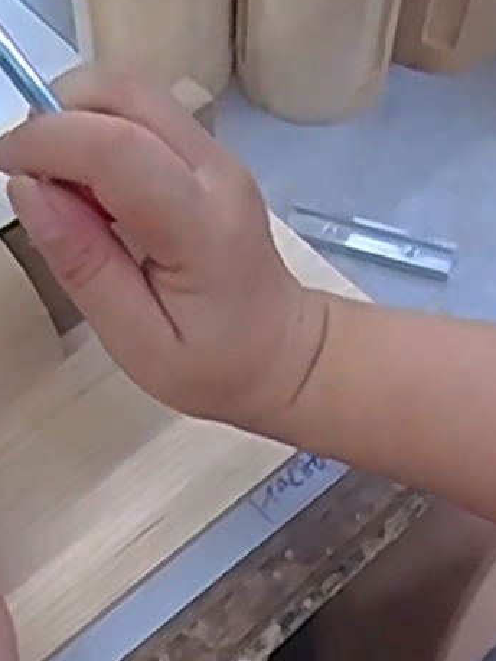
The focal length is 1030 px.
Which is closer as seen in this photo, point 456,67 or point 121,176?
point 121,176

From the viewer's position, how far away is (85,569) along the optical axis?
363mm

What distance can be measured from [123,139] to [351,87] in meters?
0.288

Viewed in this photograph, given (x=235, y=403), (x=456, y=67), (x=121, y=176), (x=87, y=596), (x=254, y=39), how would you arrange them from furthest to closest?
(x=456, y=67), (x=254, y=39), (x=87, y=596), (x=235, y=403), (x=121, y=176)

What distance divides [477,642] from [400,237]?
194 mm

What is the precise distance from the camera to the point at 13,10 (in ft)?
1.862

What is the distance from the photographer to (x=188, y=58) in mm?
495

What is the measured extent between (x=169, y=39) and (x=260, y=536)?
233 mm

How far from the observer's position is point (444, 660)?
479 millimetres

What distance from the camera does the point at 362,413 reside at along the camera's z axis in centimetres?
30.6

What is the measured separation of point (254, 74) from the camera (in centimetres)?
51.9

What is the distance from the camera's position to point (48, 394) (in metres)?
0.379

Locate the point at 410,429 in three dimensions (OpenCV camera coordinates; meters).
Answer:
(0.049, 0.030, 0.306)

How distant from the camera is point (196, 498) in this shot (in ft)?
1.227

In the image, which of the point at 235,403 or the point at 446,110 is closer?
the point at 235,403

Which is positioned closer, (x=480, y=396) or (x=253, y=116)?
(x=480, y=396)

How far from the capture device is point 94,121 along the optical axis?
0.842 feet

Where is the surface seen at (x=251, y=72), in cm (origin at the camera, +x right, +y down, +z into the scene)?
(0.2, -12.8, 52.1)

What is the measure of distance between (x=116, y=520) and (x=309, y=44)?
0.808 feet

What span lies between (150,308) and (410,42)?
313 mm

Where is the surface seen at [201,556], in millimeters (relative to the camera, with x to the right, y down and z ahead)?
(-19, 91, 408)

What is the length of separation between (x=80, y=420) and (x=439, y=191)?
0.748ft

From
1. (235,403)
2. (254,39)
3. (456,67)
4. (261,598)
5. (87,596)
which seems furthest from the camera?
(456,67)
